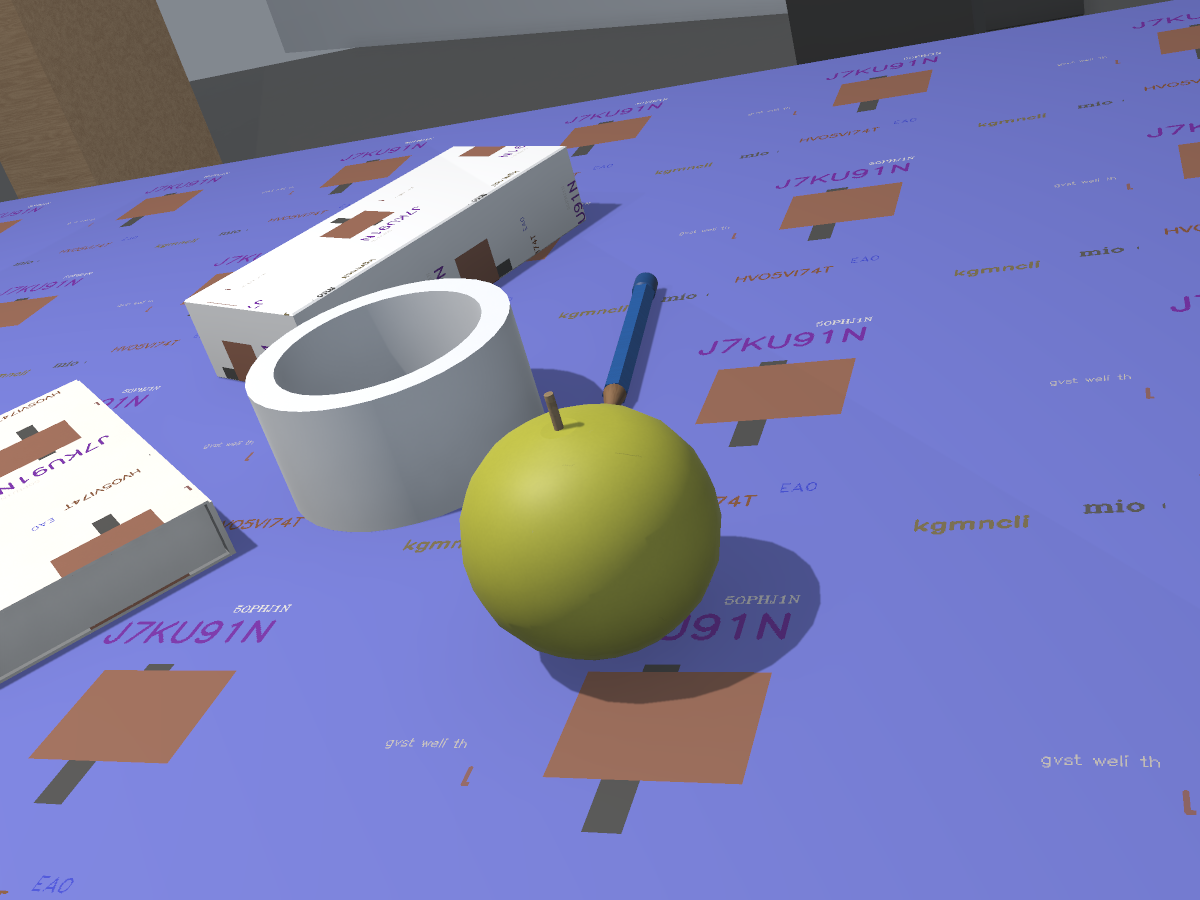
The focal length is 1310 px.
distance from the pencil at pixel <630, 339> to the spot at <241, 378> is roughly 8 in
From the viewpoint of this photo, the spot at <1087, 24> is 28 in away.
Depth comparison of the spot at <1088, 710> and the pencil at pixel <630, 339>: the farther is the pencil at pixel <630, 339>.
